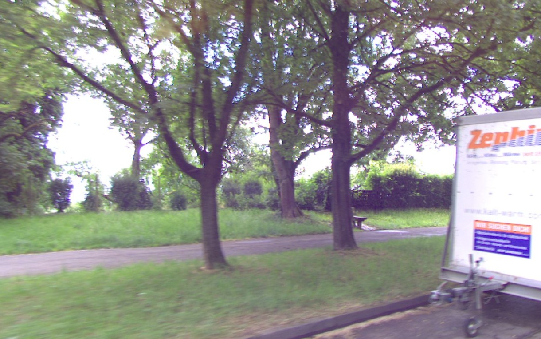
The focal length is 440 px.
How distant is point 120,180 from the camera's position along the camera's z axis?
20.4 meters

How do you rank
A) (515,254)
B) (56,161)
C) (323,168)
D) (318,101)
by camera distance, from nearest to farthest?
(515,254)
(323,168)
(318,101)
(56,161)

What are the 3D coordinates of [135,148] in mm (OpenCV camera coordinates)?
(-6954, -1052, 23280)

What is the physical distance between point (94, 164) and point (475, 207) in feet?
106

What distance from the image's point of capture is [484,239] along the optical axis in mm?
5220

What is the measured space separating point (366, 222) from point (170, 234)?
964 cm

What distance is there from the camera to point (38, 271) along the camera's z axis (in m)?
7.84

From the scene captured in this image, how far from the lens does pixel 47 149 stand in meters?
27.1

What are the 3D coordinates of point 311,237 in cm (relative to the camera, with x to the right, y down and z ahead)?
(132, 208, 1391)

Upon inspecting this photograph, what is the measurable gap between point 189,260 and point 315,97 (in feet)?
17.2

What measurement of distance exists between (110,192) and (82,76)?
1305 centimetres

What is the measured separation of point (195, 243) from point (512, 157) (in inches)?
368

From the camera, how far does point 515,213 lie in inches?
195

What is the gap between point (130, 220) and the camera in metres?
15.7

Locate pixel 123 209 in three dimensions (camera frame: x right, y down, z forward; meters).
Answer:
(-6.69, 1.75, 20.36)

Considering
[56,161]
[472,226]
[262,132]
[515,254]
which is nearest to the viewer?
[515,254]

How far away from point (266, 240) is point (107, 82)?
6339 mm

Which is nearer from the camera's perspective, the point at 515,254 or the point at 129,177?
the point at 515,254

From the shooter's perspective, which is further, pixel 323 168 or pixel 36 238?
pixel 36 238

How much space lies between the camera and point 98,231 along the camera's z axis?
13.3 metres

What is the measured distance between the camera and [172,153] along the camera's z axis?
7.12 meters

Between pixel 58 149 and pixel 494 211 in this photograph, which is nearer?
pixel 494 211

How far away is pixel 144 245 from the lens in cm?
1240
